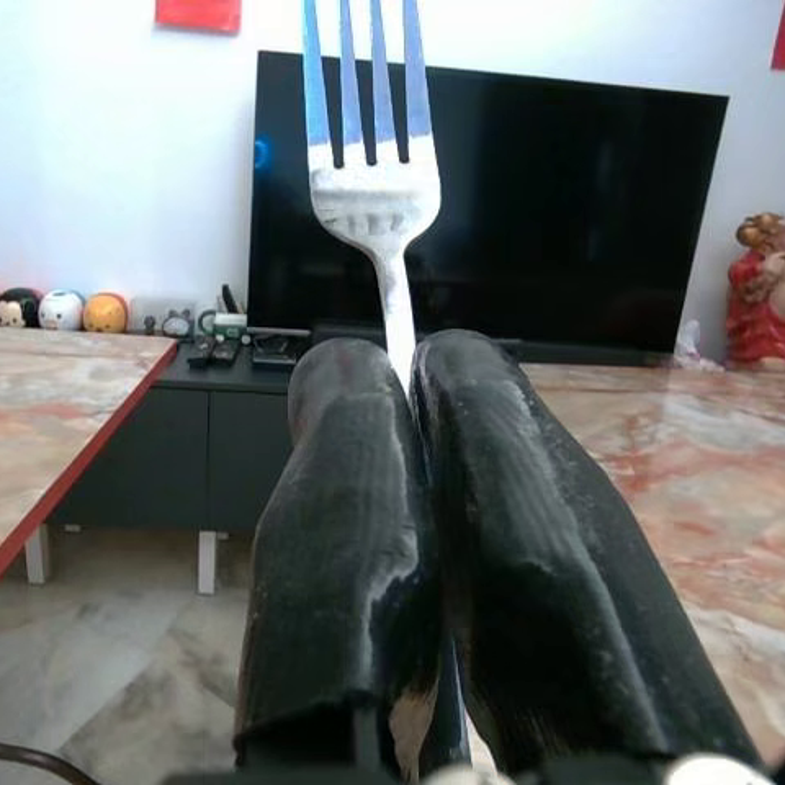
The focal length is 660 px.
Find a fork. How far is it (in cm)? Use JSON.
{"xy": [378, 205], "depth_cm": 11.6}
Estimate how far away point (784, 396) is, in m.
0.918
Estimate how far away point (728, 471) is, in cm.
62.1
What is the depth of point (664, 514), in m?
0.527
